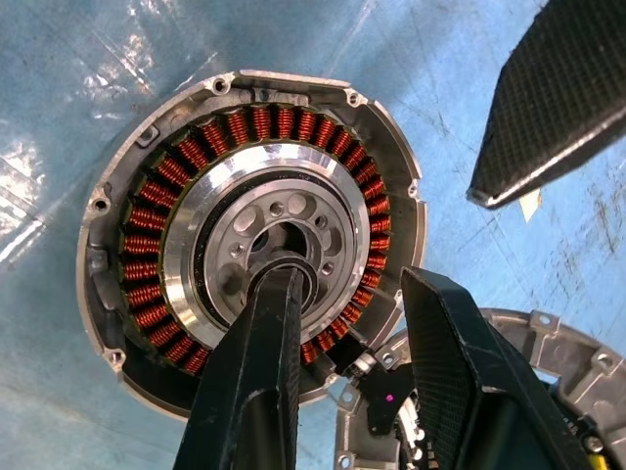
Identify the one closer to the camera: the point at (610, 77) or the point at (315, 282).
Of the point at (610, 77) and the point at (315, 282), the camera is closer to the point at (610, 77).

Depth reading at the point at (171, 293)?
From where the picture was taken, the point at (171, 293) is about 8.9 cm away.

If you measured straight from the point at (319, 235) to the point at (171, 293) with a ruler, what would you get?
The distance from the point at (319, 235) to the point at (171, 293) is 3.9 cm.

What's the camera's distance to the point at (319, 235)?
The distance between the camera and the point at (319, 235) comes out to 10.1 cm.

